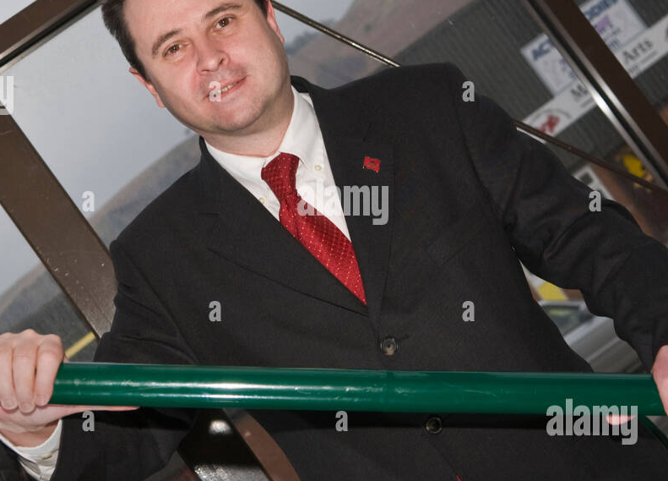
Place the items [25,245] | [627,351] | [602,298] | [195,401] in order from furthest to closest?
[627,351] > [25,245] > [602,298] > [195,401]

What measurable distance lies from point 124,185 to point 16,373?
1.46m

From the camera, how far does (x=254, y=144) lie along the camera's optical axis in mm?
1831

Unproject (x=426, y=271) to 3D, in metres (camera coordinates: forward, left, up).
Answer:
(1.67, -0.15, -0.05)

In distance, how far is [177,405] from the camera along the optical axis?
1.26 metres

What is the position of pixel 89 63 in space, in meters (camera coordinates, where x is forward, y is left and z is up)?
(2.65, 0.62, 0.45)

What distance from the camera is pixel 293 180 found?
5.87 ft

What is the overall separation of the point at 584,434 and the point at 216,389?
64 centimetres

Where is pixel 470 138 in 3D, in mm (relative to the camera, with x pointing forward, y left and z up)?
(1771, -232, 174)

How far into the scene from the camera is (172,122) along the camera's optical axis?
2.69m

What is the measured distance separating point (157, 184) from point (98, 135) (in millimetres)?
192

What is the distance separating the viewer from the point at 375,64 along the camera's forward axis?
9.28 ft

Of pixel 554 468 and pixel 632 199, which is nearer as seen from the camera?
pixel 554 468

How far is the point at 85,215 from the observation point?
2601 mm

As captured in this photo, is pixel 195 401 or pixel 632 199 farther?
pixel 632 199

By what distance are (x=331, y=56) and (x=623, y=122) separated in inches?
32.2

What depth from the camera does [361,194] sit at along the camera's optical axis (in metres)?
1.71

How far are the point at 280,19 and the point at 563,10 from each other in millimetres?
771

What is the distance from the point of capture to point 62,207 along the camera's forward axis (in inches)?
99.9

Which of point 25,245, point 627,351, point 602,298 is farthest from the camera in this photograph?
point 627,351

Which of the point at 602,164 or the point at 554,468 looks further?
the point at 602,164

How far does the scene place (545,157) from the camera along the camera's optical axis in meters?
1.73

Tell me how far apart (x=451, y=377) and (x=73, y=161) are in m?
1.60
